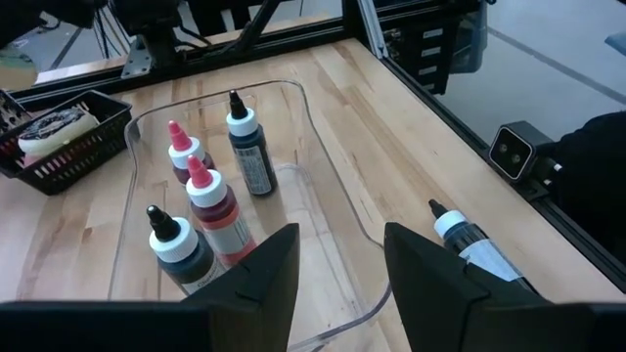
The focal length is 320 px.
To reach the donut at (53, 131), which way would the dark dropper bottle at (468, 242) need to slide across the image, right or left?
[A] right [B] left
B
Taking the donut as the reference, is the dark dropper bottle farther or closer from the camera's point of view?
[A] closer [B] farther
A
